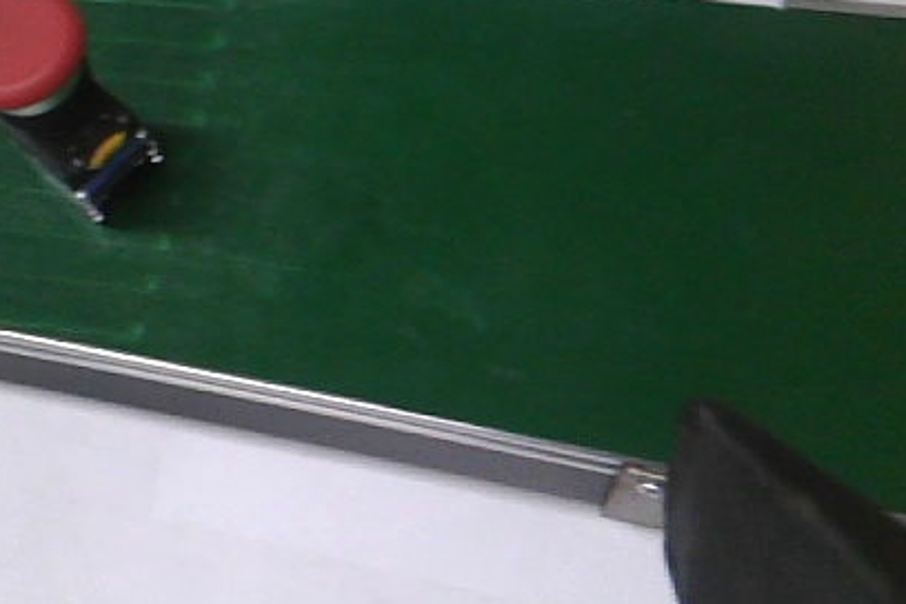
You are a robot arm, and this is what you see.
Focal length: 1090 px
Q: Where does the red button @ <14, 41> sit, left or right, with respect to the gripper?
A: For the red button @ <14, 41>, it's left.
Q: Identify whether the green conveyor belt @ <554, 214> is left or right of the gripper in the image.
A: Right!
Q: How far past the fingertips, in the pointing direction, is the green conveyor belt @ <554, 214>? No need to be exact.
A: Roughly 20 cm.
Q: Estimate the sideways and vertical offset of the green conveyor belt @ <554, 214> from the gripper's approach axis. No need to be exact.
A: Move 7 cm to the right and 5 cm down.
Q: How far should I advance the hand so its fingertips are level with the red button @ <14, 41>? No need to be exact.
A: The red button @ <14, 41>: 16 cm.
